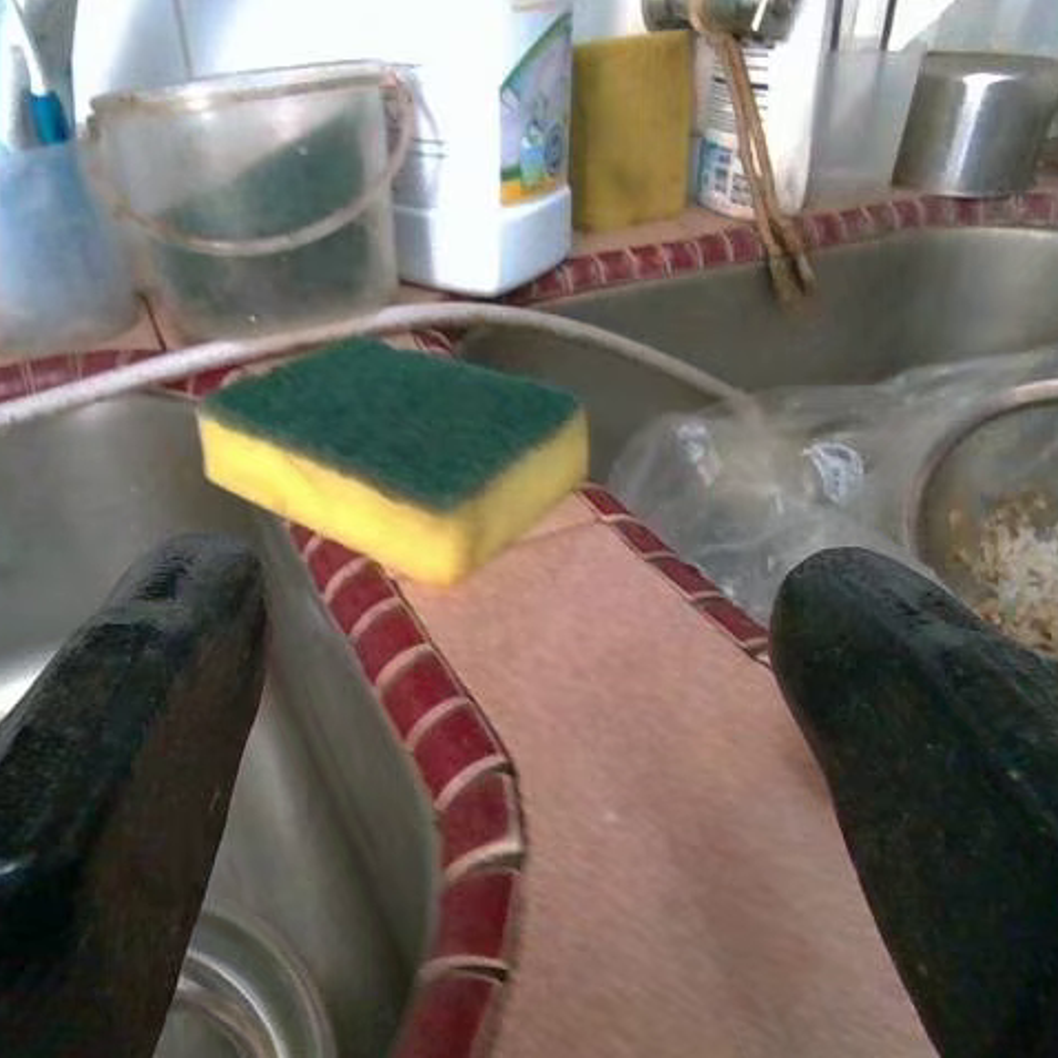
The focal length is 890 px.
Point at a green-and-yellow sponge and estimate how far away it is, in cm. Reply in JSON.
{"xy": [397, 445], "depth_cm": 24.2}
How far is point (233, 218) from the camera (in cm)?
32.2
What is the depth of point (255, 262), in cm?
32.8
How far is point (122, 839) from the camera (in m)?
0.06
